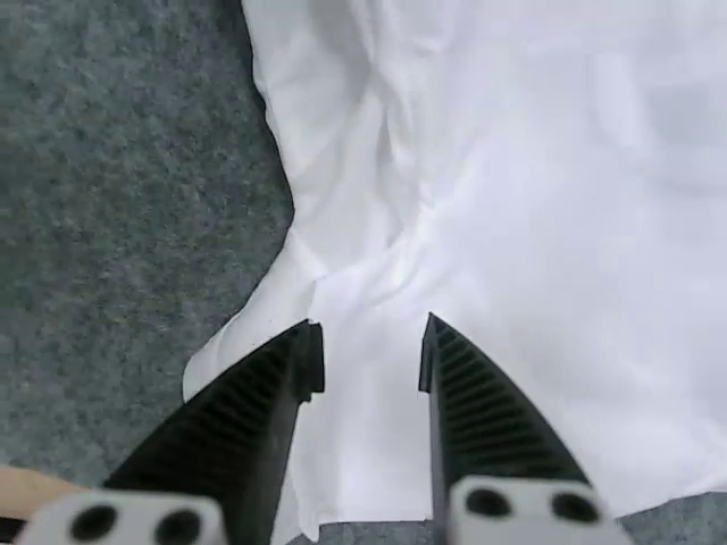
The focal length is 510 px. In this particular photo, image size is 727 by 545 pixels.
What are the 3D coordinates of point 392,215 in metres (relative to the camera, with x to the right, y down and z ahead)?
(0.012, -0.017, 0.172)

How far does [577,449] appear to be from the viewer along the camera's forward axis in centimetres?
21.4

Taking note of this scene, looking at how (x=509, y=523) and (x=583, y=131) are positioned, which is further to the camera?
(x=583, y=131)

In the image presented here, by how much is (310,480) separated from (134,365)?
0.082 meters

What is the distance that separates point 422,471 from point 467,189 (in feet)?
0.380

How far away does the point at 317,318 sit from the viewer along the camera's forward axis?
182 millimetres

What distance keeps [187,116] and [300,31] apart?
0.139 ft

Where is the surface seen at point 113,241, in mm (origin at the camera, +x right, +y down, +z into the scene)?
(-78, -8, 167)

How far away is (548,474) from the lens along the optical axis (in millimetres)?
82

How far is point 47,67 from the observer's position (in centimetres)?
14.9

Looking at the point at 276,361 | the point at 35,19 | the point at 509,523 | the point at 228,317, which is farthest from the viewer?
the point at 228,317

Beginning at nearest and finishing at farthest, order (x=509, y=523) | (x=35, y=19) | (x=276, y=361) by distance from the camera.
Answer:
(x=509, y=523) → (x=276, y=361) → (x=35, y=19)

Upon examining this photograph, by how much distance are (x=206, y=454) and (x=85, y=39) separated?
0.411 feet

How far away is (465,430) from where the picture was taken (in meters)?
0.093

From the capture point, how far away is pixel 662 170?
7.06 inches

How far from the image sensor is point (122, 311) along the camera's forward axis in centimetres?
17.5

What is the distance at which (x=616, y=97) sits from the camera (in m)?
0.168

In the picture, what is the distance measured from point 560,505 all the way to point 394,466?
140 millimetres

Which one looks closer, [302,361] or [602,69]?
[302,361]

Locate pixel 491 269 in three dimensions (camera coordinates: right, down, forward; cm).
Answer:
(4.8, 0.1, 18.4)

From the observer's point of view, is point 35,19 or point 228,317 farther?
point 228,317

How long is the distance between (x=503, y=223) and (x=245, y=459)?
124mm

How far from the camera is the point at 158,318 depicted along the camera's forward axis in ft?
0.581
